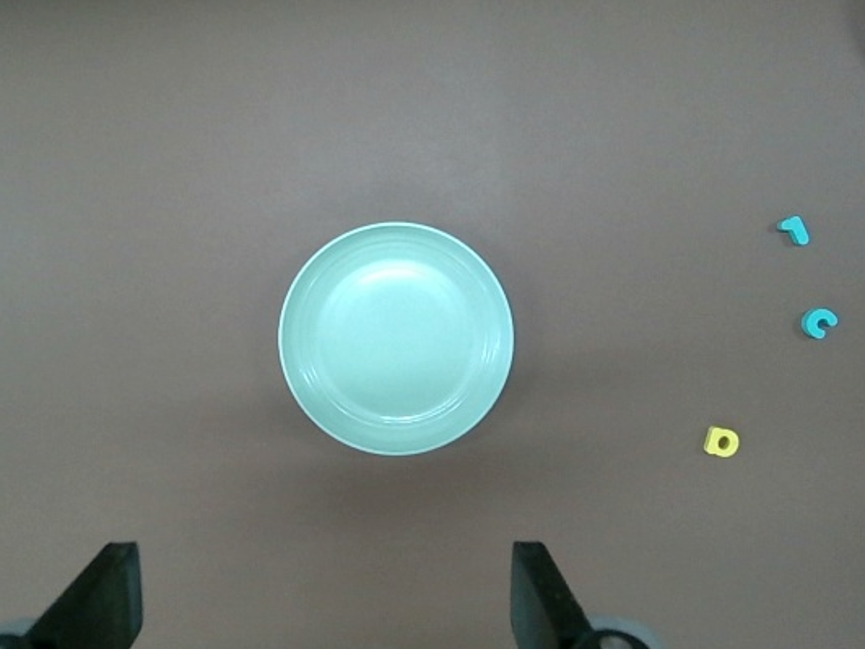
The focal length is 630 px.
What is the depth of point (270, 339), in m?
0.562
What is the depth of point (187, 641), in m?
0.591
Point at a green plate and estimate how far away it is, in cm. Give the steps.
Pixel: (397, 331)
Endpoints: (280, 339), (512, 339)
Apparent span = 512 - 280 = 232 px
Real span ≈ 19.5 cm
Depth = focal length × real span / apparent span = 630 × 19.5 / 232 = 53.0 cm
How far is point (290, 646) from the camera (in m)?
0.585
